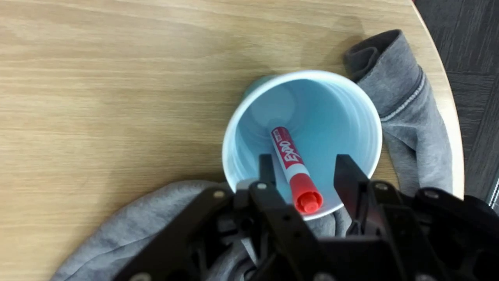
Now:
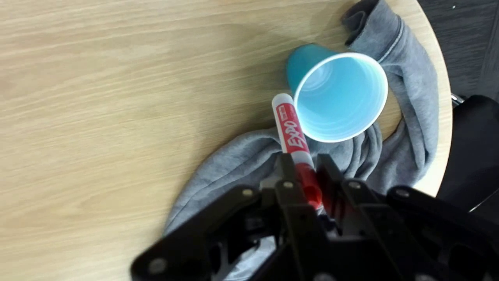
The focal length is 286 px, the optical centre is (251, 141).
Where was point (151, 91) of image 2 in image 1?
[59, 92]
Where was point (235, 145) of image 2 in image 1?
[161, 197]
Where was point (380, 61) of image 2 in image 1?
[389, 118]
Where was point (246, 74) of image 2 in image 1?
[204, 100]
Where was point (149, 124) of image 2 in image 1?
[47, 140]
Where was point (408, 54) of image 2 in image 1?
[429, 115]
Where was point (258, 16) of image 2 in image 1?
[234, 25]
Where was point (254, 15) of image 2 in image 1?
[229, 22]
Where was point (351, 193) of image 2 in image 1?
on the gripper
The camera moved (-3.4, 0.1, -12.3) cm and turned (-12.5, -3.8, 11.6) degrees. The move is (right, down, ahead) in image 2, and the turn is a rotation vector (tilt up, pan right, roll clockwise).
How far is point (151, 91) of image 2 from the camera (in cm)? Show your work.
Match in image 1: (59, 92)
Lens distortion: small
Without the rotation = (59, 92) rotated by (12.5, 3.8, -11.6) degrees = (65, 67)
Disparity in x = 65 - 151 = -86 px
Pixels from centre = 65 - 251 = -186 px
Depth = (focal length * move right - pixels from centre * move ahead) / disparity = (286 * (-3.4) - (-186) * (-12.3)) / (-86) = (-972.4 - 2287.8) / (-86) = -3260.2 / (-86) = 37.9 cm
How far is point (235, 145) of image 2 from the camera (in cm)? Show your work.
Match in image 1: (161, 197)
Lens distortion: small
Without the rotation = (161, 197) rotated by (12.5, 3.8, -11.6) degrees = (190, 148)
Disparity in x = 190 - 235 = -45 px
Pixels from centre = 190 - 251 = -61 px
Depth = (focal length * move right - pixels from centre * move ahead) / disparity = (286 * (-3.4) - (-61) * (-12.3)) / (-45) = (-972.4 - 750.3) / (-45) = -1722.7 / (-45) = 38.3 cm
